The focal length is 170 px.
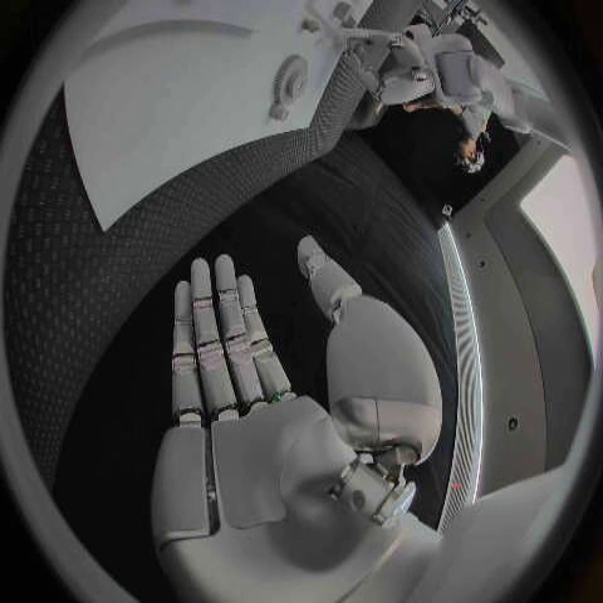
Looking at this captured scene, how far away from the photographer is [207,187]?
0.19 metres

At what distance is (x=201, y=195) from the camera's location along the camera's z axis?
18.5 cm

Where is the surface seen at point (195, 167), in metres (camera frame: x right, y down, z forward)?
(-0.111, -0.118, 0.145)

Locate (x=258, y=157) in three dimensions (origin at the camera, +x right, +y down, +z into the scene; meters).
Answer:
(-0.065, -0.194, 0.244)

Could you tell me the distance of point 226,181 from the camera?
0.21m

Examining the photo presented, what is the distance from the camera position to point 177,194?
146 millimetres

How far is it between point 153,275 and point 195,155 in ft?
0.44

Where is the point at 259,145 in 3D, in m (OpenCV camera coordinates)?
(-0.058, -0.197, 0.221)

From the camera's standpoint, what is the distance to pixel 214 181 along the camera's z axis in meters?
0.19

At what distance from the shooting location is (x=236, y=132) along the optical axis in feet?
0.53

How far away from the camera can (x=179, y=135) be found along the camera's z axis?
10.1 centimetres

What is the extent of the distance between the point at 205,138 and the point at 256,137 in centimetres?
10.0

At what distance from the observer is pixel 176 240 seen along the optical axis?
0.615 feet

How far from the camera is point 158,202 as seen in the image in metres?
0.13
